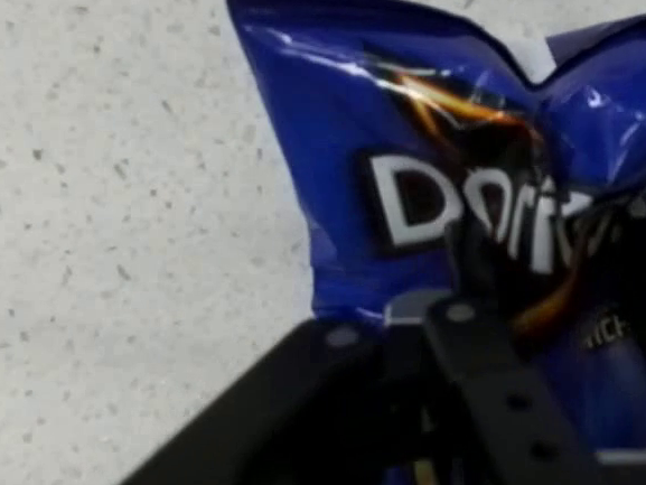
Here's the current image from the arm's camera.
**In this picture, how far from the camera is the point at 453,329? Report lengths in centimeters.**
approximately 11.7 centimeters

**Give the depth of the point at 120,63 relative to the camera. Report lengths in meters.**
approximately 0.205 meters

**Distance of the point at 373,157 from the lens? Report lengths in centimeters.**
approximately 14.4 centimeters

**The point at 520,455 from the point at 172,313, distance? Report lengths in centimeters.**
approximately 15.6 centimeters

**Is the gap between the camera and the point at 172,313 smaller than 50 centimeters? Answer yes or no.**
yes

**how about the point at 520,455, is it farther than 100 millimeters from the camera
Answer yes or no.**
no

